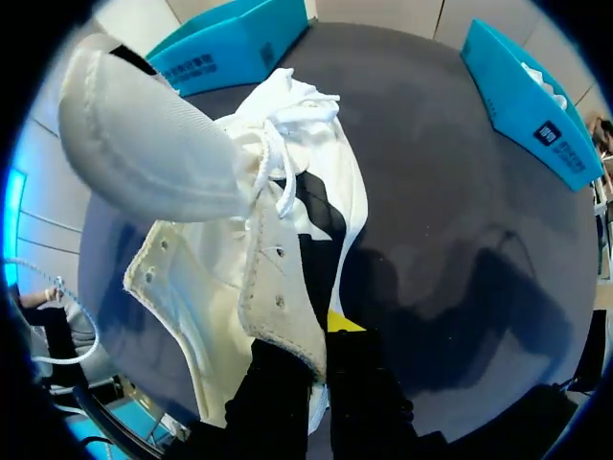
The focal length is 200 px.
Question: how much behind the surface at (x=471, y=205) is the surface at (x=417, y=97)
A: 2.0 in
B: 1.4 in
Answer: B

Question: how much behind the surface at (x=421, y=342) is the surface at (x=396, y=113)
A: 2.0 in
B: 3.3 in
Answer: A

Question: What's the as-the-crow-flies distance from the surface at (x=417, y=97) to the surface at (x=421, y=342)?
A: 29.2 in
B: 6.2 in
C: 13.4 in
Answer: C

Question: What's the z-distance of the surface at (x=371, y=73) from the camera?
A: 9.8 in
B: 7.0 in
Answer: A

